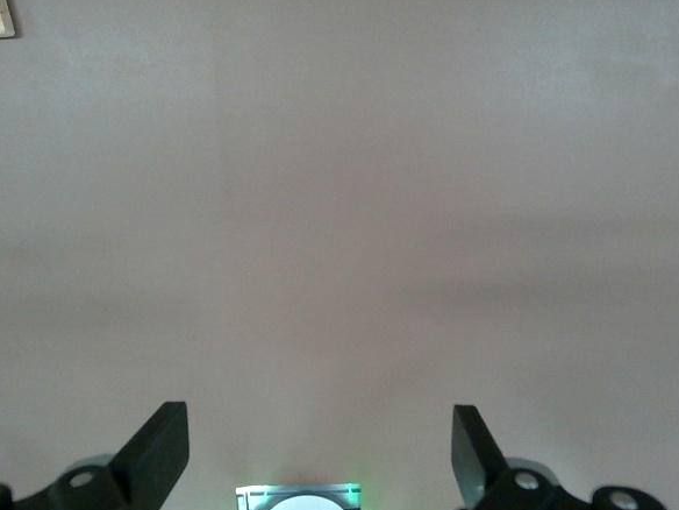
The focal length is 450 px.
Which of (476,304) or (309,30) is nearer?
(309,30)

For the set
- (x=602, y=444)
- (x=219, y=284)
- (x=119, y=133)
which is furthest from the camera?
(x=602, y=444)

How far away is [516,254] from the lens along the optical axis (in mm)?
609

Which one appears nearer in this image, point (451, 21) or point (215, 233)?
point (451, 21)

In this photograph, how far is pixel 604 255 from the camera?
61.1 cm

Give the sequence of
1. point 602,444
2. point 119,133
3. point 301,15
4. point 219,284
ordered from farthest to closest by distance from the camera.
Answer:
point 602,444, point 219,284, point 119,133, point 301,15

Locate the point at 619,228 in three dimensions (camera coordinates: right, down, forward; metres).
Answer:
(0.384, -0.036, 0.600)

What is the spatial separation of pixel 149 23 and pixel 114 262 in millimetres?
300

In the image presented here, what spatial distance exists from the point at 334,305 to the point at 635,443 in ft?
1.778

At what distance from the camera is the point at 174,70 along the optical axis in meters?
0.536

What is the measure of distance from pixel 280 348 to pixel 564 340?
1.359 ft

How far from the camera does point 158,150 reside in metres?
0.563

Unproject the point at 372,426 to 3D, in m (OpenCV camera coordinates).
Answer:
(0.051, 0.262, 0.687)

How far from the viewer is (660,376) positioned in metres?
0.669

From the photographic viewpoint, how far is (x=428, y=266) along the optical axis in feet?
2.008

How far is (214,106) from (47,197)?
0.246m

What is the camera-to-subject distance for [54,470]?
70.1 centimetres

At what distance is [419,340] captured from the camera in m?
0.645

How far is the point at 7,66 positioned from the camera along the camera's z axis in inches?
21.00

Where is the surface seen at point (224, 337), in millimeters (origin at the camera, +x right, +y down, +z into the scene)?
(-160, 115, 639)

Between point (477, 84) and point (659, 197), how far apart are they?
11.74 inches

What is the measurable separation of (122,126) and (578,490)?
877 millimetres

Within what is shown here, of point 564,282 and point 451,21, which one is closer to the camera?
point 451,21
